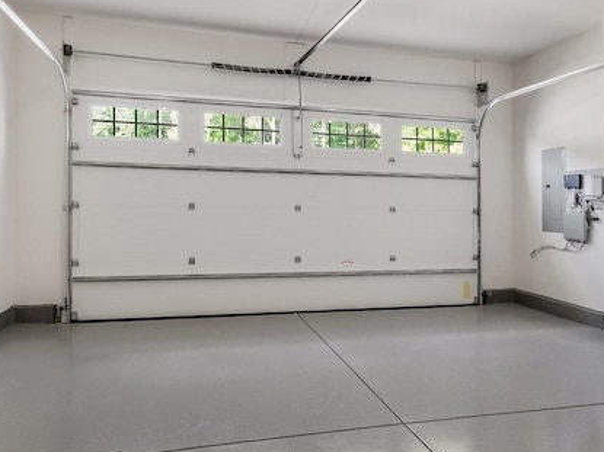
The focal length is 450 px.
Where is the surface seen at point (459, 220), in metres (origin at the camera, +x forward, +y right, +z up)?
(5.59, 1.98, 0.06)

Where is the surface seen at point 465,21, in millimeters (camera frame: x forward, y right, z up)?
(4563, 1646, 2061)

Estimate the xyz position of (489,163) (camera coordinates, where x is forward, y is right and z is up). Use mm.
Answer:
(5690, 2400, 790)

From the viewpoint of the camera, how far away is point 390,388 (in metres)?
2.77

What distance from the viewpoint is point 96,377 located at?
3.00 metres

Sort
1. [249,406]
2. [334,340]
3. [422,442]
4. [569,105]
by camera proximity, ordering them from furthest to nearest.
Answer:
1. [569,105]
2. [334,340]
3. [249,406]
4. [422,442]

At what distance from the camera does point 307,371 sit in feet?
10.3

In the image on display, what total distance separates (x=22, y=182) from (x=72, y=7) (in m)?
1.76

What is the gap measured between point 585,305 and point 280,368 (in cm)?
342

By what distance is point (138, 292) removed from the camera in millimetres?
4721

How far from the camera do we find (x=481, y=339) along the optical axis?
3.97 metres

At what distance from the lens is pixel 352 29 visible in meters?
4.80

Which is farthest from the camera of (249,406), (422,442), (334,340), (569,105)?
(569,105)

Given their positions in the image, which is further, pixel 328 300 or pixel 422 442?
pixel 328 300

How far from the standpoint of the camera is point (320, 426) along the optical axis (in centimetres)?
225

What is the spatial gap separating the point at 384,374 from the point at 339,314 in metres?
2.06

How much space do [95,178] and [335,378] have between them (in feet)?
10.8

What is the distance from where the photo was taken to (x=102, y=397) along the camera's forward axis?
264 cm

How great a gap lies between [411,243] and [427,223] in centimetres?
33

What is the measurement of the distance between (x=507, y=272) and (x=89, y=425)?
5.11 m

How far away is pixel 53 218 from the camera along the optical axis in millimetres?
4570

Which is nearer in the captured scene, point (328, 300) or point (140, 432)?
point (140, 432)
